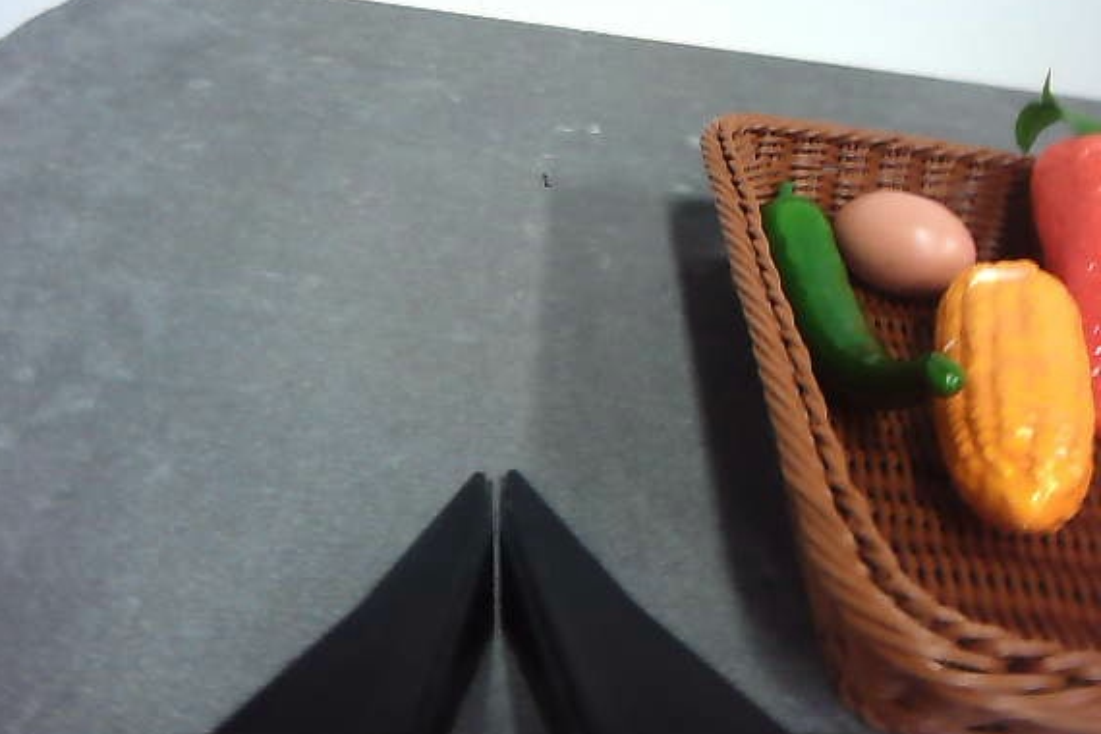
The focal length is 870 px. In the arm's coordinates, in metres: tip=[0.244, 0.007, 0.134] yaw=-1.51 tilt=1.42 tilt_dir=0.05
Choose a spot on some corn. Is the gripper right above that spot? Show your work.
Corn: at (1018, 393)
Going straight down, the gripper lands: below the image
Error right in the image ≈ 0.165 m
Error up in the image ≈ 0.127 m
Image right, in the arm's axes = (cos(yaw), sin(yaw)) = (cos(-1.51), sin(-1.51)) = (0.061, -0.998)
Image up, in the arm's axes = (-sin(yaw), cos(yaw)) = (0.998, 0.061)
Move = error right × image right + error up × image up = 0.165 × (0.061, -0.998) + 0.127 × (0.998, 0.061) = (0.137, -0.157) m
New position = tip + move = (0.244, 0.007) + (0.137, -0.157) = (0.381, -0.150) m
Distance to move = √(0.137² + (-0.157)²) = 0.208 m
Lined up (within 0.02 m)? 0.208 ≥ 0.02, so no
